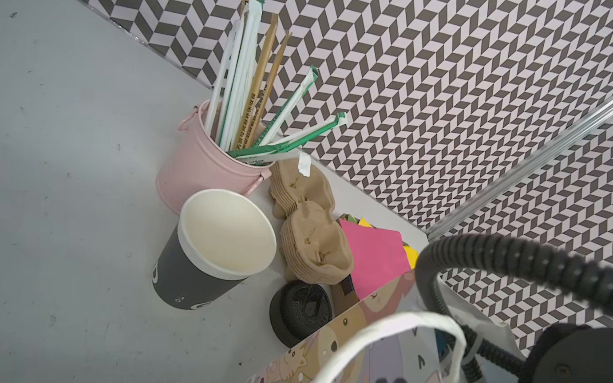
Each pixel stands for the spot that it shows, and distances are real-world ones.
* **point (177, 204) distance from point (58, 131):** 12.7 cm
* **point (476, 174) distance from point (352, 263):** 56.4 cm
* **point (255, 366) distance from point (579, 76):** 88.3 cm
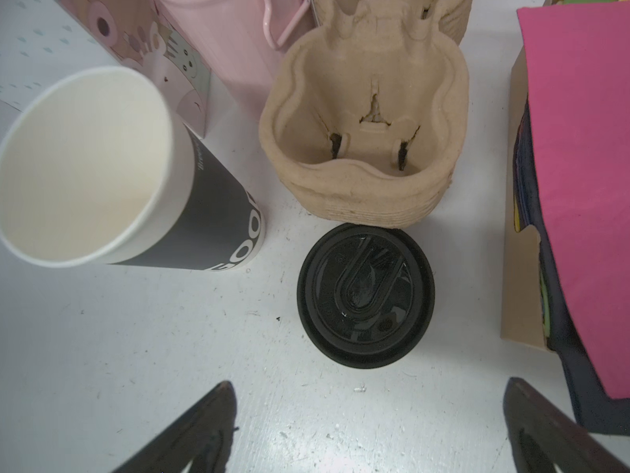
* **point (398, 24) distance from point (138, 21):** 16.7 cm
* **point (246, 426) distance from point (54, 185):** 17.6 cm
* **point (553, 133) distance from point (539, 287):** 8.3 cm
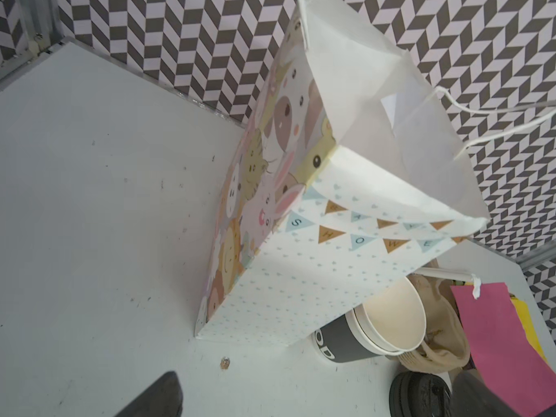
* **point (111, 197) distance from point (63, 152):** 7.8 cm
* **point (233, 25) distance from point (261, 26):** 4.5 cm
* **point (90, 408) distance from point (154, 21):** 48.6 cm
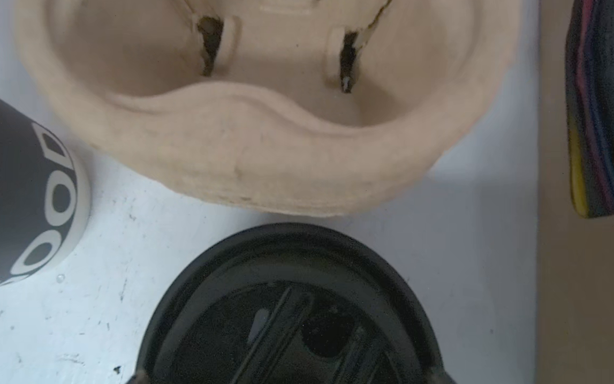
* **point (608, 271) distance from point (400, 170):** 8.5 cm
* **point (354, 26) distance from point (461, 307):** 10.4 cm
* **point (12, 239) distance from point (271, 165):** 9.6 cm
